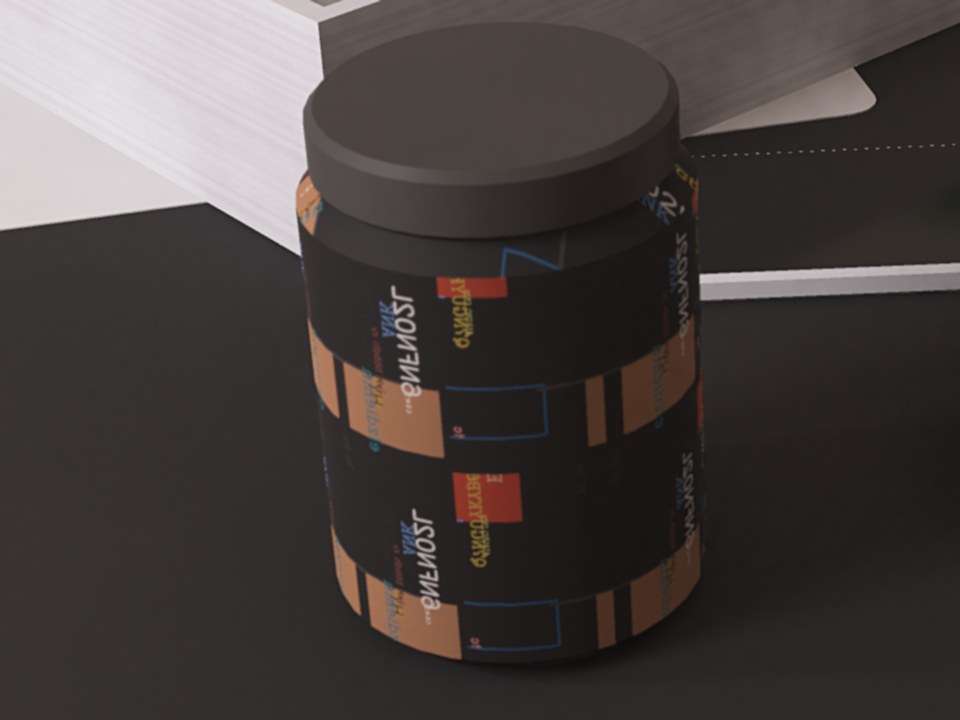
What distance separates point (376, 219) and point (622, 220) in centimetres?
4.7

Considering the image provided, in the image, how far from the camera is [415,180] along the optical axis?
47.2 centimetres

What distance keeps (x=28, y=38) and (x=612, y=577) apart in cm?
34.8

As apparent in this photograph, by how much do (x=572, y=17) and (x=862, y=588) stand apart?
0.715ft

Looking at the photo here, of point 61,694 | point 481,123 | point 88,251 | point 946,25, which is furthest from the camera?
point 946,25

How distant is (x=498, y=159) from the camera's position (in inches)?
18.66

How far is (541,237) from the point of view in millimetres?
478

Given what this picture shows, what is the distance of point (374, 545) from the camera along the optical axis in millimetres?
522

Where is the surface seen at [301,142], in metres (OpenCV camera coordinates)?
(-0.048, -0.058, 0.673)

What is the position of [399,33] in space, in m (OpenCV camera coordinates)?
(-0.021, -0.086, 0.662)

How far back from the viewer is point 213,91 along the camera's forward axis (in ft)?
2.302

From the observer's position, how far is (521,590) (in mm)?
512

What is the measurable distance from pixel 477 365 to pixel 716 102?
0.926 feet

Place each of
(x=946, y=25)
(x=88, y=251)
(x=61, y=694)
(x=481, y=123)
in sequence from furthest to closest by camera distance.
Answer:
(x=946, y=25), (x=88, y=251), (x=61, y=694), (x=481, y=123)

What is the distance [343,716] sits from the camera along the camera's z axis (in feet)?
1.703

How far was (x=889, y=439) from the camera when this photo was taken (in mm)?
597

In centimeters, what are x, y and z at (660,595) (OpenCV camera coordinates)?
(3.8, 4.9, 52.8)

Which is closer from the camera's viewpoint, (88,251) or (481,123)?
(481,123)

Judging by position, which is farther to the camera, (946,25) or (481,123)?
(946,25)

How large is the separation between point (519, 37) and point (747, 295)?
0.508ft

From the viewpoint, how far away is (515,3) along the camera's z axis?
68.4 centimetres

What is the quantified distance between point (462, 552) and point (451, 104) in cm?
9.0

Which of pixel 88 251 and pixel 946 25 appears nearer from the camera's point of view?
pixel 88 251
